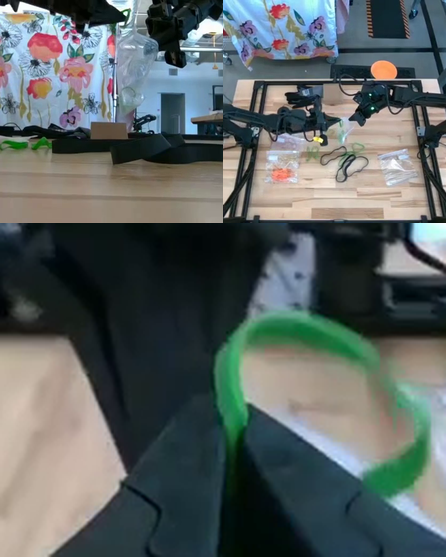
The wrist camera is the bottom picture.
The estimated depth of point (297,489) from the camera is 7.7 cm.
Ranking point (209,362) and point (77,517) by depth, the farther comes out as point (77,517).
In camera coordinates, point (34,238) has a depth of 18.8 cm.
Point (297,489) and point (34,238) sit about 13.8 cm from each other.
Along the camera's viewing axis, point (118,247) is 16.8 cm out.
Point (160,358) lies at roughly 17.5 cm from the camera.
